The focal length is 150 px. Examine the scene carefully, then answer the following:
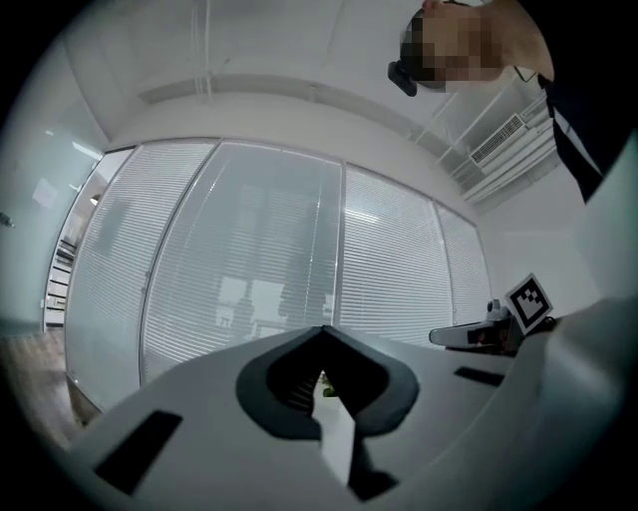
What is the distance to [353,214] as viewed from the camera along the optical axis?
1.01 metres

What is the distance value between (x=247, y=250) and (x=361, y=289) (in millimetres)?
683

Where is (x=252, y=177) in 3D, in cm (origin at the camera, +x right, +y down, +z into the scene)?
(-46.3, -52.5, 90.6)

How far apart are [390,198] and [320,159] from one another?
669 mm

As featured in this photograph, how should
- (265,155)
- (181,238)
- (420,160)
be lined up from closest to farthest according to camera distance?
(181,238) < (265,155) < (420,160)

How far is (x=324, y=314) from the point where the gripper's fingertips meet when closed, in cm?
70.8

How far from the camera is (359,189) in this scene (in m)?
1.10

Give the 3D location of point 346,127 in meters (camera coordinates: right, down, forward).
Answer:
(0.283, -1.408, 1.360)

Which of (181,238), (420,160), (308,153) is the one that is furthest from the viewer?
(420,160)

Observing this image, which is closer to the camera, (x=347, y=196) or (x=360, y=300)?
(x=360, y=300)

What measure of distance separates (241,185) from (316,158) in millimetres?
630

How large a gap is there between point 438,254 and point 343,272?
96.7 cm

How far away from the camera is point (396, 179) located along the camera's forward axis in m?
1.24

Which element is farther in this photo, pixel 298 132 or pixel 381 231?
pixel 298 132

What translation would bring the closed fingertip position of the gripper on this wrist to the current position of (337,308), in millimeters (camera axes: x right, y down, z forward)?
(83, 246, 678)

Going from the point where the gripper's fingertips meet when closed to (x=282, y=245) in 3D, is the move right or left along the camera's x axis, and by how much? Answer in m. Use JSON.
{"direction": "left", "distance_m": 0.222}

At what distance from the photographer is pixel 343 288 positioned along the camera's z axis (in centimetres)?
83.3

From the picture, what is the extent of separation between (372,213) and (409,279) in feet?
1.82

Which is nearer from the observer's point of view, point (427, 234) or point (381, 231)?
point (381, 231)

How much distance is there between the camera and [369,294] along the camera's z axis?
2.829ft

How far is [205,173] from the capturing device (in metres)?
0.82

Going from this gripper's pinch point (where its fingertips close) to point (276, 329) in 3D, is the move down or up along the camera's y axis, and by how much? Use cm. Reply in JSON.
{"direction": "down", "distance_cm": 32.2}

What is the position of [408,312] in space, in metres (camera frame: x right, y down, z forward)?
(0.591, 0.398, 0.895)

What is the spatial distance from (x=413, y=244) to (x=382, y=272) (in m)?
0.42

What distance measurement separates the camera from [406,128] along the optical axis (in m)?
1.58

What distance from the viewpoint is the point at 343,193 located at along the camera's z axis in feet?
3.43

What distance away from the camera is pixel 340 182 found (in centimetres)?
107.9
